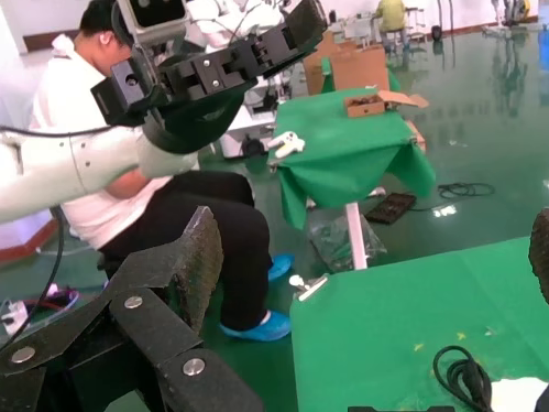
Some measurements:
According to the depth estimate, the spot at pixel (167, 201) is 160 centimeters from the camera.
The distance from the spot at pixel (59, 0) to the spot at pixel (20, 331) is 292 centimeters.
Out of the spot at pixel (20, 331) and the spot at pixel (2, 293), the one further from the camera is the spot at pixel (2, 293).
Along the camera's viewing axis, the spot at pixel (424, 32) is 579 centimeters out.
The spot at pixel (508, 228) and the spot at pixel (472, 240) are 20 centimeters apart.
